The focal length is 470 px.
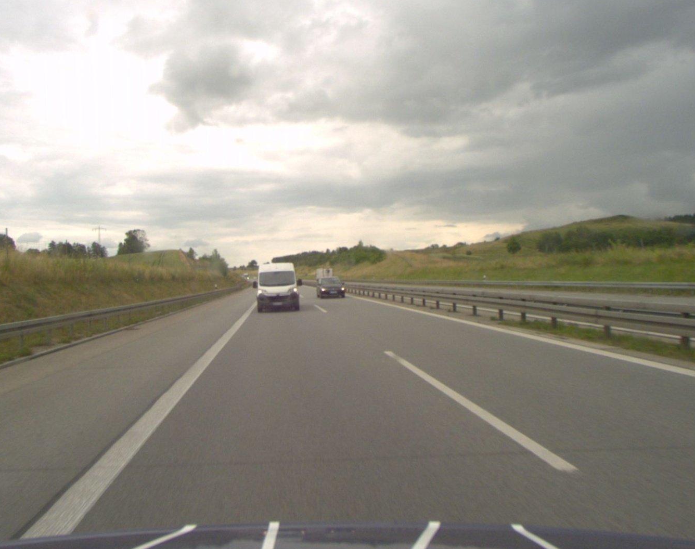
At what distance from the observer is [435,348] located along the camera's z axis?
1090 centimetres

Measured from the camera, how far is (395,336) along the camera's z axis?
13039 millimetres

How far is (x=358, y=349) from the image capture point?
10885mm

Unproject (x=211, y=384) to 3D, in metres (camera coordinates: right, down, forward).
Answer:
(-2.26, 1.79, 7.37)

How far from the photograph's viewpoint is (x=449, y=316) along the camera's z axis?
17.6 m

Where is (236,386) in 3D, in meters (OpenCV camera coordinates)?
(-1.82, 1.79, 7.31)

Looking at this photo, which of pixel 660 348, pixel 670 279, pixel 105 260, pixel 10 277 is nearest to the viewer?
pixel 660 348

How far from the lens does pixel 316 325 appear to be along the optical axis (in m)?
16.5

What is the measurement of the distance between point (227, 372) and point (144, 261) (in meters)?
31.0

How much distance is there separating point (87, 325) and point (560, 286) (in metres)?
34.3

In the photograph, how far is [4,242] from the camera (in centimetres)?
1626

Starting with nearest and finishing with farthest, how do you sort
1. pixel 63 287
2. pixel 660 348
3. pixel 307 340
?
pixel 660 348, pixel 307 340, pixel 63 287

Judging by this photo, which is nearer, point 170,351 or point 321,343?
point 170,351

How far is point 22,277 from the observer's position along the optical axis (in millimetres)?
15237

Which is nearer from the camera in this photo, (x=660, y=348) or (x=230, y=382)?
(x=230, y=382)

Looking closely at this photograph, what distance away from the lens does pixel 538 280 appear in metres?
40.8

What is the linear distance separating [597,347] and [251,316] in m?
14.1

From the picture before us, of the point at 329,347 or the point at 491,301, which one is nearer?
the point at 329,347

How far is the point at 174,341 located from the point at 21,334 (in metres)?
4.14

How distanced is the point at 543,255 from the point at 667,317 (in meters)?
41.1

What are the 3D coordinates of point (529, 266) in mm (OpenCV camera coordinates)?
(16606, -687, 48468)

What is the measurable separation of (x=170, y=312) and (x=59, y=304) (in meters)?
7.89

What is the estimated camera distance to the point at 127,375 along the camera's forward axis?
818 centimetres
